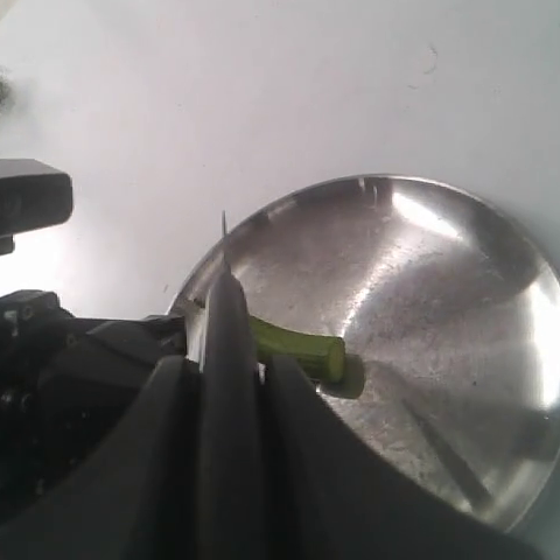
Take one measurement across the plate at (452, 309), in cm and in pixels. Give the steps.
True size ≈ 23.2 cm
Opposite edges: (315, 185), (553, 470)
Apparent size = √((553 - 315)² + (470 - 185)²) = 371 px
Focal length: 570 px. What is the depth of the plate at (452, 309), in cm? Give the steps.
Distance from the camera = focal length · true size / apparent size = 570 · 23.2 / 371 = 35.6 cm
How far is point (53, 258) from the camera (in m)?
0.58
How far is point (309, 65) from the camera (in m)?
0.56
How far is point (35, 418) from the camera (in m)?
0.21
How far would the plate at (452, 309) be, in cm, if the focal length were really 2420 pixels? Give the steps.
Distance from the camera = focal length · true size / apparent size = 2420 · 23.2 / 371 = 151.3 cm
